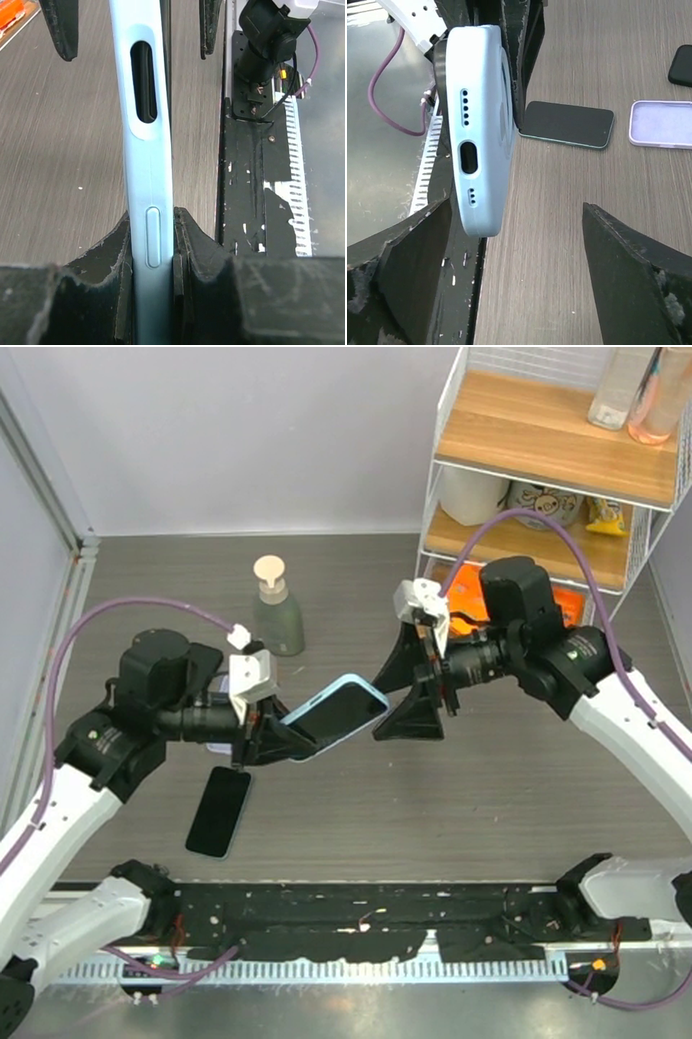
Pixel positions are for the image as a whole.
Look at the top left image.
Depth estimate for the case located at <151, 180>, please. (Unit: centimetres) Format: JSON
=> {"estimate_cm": 7.9}
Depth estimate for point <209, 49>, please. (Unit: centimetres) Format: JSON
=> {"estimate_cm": 14.4}
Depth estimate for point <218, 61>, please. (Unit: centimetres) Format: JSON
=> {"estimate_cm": 56.1}
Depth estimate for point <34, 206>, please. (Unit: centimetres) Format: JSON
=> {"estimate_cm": 40.0}
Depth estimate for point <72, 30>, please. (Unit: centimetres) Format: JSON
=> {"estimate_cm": 15.2}
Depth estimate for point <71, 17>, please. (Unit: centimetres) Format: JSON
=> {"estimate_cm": 15.1}
